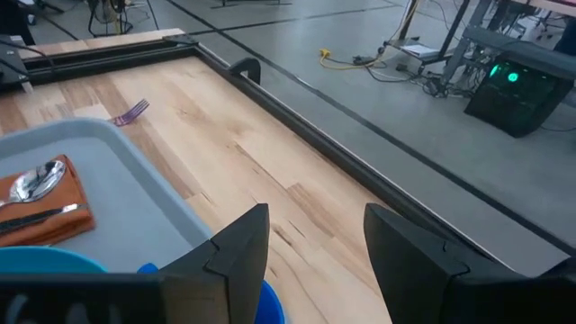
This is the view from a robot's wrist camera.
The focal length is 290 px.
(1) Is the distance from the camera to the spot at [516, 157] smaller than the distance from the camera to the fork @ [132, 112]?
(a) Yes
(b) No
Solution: (b)
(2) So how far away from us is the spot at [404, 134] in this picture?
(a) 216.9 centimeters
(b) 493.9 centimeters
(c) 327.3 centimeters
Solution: (a)
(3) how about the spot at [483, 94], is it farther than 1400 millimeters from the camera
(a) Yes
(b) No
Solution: (a)
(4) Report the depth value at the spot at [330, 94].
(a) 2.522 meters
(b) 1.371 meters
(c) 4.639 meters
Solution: (a)
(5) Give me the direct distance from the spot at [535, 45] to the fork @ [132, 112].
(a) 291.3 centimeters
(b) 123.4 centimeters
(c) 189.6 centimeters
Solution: (a)
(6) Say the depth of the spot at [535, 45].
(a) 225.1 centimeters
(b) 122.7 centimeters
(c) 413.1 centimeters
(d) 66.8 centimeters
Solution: (a)
